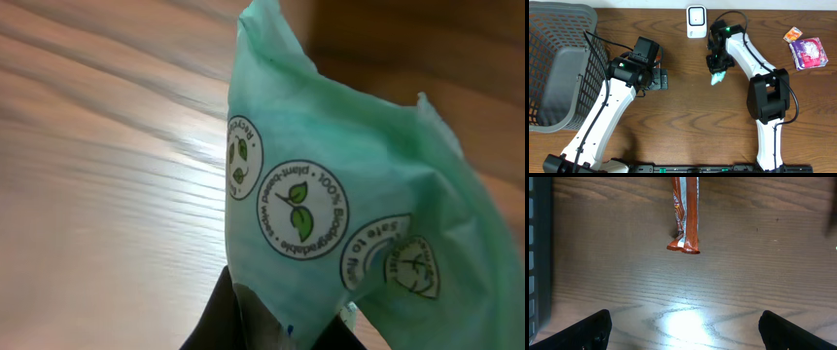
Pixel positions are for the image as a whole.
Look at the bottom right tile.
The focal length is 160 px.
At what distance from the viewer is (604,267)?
0.27m

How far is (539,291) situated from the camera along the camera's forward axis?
24.3 cm

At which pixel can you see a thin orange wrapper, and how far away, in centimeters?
(685, 216), 22.6 centimeters

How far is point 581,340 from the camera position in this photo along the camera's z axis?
72mm

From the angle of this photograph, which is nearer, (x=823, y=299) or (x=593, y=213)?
(x=593, y=213)

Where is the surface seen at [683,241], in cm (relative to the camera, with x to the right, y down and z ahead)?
(-0.1, -3.4, 23.2)

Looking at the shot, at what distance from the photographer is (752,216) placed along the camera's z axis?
0.869 feet

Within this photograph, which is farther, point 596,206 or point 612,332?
point 612,332

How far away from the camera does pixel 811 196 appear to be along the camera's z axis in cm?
26.1

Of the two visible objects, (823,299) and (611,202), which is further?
(823,299)

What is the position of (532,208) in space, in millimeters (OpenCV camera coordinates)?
(-209, -76, 214)

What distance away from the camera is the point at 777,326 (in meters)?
0.08

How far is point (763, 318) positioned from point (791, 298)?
0.811ft

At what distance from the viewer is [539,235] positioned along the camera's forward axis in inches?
9.19

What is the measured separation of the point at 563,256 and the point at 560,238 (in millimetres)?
32

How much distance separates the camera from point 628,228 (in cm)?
26.5

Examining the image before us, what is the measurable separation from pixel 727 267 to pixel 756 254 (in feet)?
0.18

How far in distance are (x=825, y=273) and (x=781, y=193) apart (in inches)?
6.52
